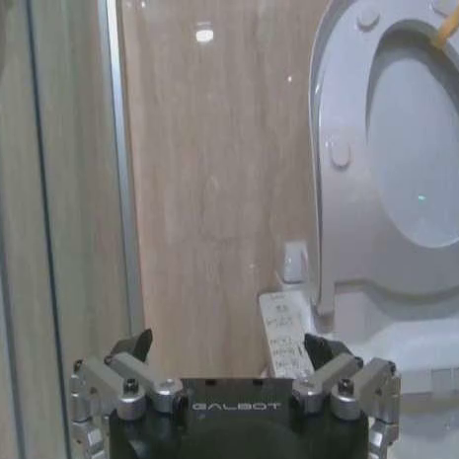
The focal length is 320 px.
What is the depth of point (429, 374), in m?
0.507
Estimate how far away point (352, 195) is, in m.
0.505
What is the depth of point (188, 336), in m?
0.876
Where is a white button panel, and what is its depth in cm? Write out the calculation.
Pixel: (283, 339)
Edges: (266, 338), (304, 331)
Size in pixels = √((304 − 266)² + (338 − 331)²) = 39 px
True size ≈ 6.3 cm
Depth = focal length × true size ÷ size in pixels = 320 × 6.3 ÷ 39 = 51.7 cm
